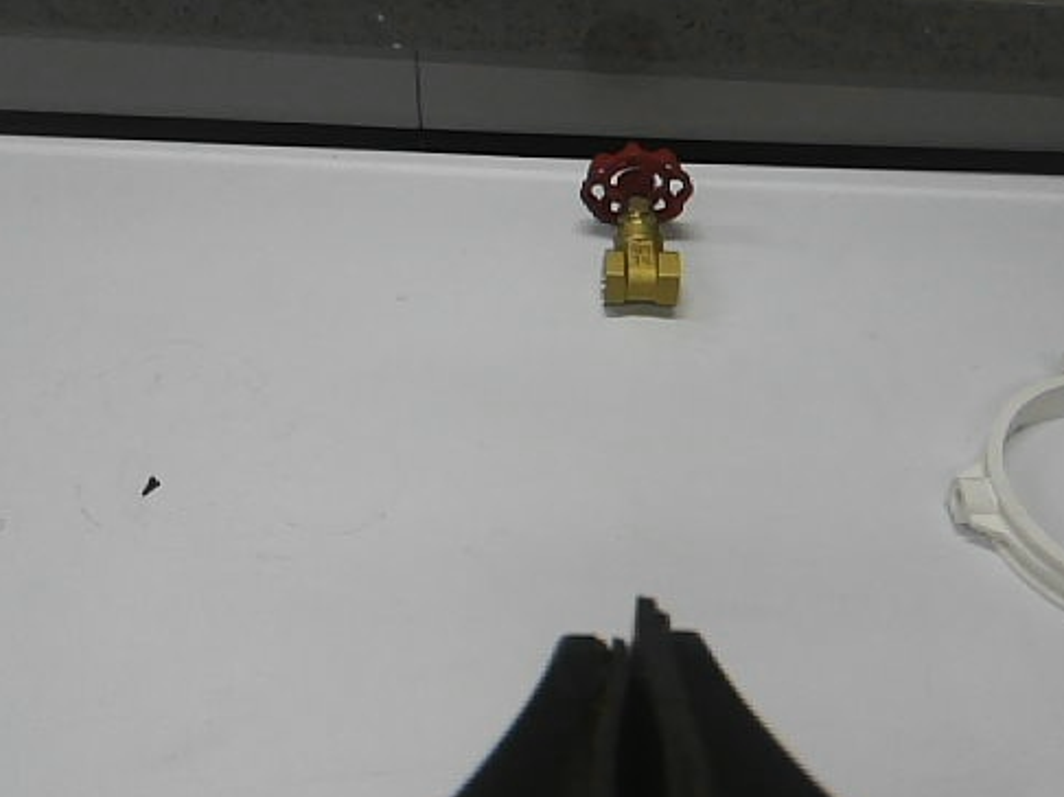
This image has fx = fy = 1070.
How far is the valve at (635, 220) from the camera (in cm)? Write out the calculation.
True size: about 7.4 cm
Opposite edges: (632, 302), (638, 144)
Size in pixels = sqrt((638 - 632)^2 + (302 - 144)^2) = 158 px
Depth = focal length * true size / size in pixels = 1070 * 7.4 / 158 = 50.1 cm
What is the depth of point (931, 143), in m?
0.58
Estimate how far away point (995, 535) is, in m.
0.40
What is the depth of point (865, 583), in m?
0.39
